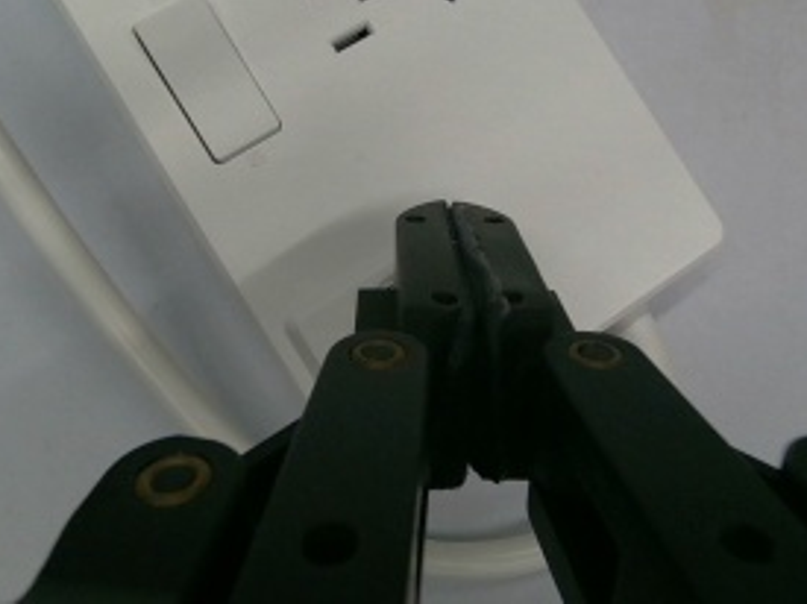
the rocker switch width (real): 0.013 meters.
the rocker switch length: 0.029 meters.
the rocker switch depth from viewpoint: 0.113 meters.
